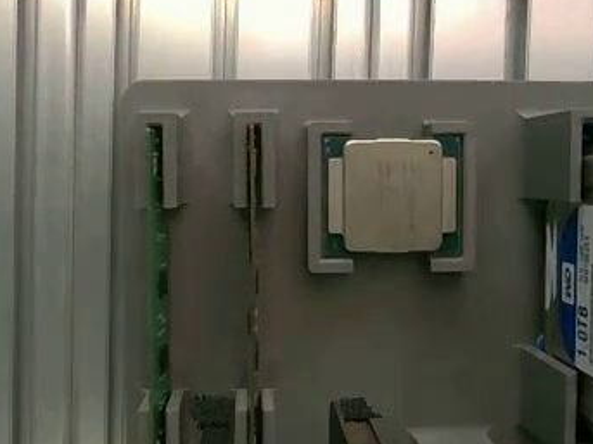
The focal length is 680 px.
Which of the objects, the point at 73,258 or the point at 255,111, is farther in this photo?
the point at 73,258

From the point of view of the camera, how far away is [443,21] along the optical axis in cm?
28.0

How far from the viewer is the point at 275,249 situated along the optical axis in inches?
10.73

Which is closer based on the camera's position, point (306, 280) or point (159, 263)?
point (159, 263)

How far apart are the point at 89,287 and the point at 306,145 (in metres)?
0.106

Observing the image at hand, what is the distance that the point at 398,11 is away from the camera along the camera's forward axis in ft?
0.917

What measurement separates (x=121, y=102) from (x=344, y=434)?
18.7 cm

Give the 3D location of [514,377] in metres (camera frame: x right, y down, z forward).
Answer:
(0.089, 0.064, 0.286)

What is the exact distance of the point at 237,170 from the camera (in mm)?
249

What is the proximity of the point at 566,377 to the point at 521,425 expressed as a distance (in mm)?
48

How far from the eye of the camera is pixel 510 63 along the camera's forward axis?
0.289 m

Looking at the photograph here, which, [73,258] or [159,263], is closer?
[159,263]

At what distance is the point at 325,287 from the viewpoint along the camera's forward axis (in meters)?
0.275

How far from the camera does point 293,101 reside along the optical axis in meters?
0.270

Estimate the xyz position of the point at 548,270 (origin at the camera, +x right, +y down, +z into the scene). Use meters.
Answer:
(0.098, 0.019, 0.272)

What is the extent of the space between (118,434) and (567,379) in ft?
0.579

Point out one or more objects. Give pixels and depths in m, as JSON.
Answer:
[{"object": "ram", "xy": [251, 249], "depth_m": 0.263}, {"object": "grey holder", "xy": [395, 353], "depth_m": 0.280}, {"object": "seated processor", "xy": [391, 192], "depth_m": 0.262}]

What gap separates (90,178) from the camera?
0.273 m
